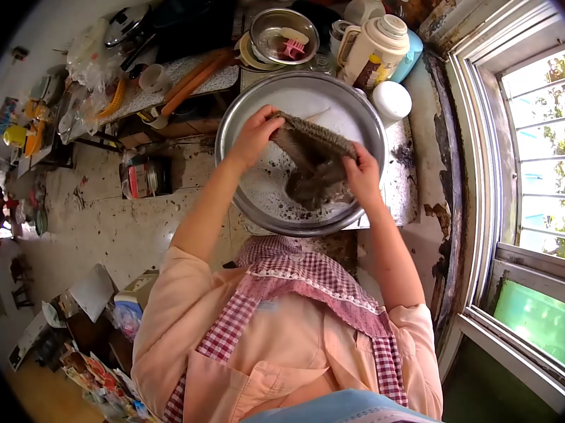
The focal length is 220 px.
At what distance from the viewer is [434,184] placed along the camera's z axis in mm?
520

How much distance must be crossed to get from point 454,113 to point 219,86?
709 millimetres

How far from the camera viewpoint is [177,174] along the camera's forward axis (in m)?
1.32

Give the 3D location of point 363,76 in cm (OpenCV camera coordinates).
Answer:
(20.5, -35.1, 45.2)

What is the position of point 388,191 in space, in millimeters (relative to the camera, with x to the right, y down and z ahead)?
(321, -62, 599)

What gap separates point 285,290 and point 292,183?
0.35m

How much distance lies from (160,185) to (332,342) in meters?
1.39

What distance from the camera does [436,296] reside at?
0.49 meters

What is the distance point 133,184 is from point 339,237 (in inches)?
51.27

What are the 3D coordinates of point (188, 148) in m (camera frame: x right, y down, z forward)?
(-0.645, -0.431, 1.331)

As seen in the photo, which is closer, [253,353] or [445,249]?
[253,353]

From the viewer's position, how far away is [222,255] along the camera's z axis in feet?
4.63

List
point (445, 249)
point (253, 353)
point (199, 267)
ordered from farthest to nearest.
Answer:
point (445, 249) > point (199, 267) > point (253, 353)

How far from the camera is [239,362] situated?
0.538 feet

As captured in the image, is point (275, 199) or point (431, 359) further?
point (275, 199)

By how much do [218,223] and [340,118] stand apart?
1.366 feet

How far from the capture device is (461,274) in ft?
1.44

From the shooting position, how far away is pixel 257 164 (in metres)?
0.54

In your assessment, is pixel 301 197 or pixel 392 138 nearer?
pixel 301 197

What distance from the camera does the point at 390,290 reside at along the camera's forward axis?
31.2cm

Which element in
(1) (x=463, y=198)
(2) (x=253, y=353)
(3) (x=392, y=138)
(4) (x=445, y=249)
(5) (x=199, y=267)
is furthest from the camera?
(3) (x=392, y=138)

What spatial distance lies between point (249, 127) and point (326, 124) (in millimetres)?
288

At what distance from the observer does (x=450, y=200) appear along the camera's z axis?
1.460ft
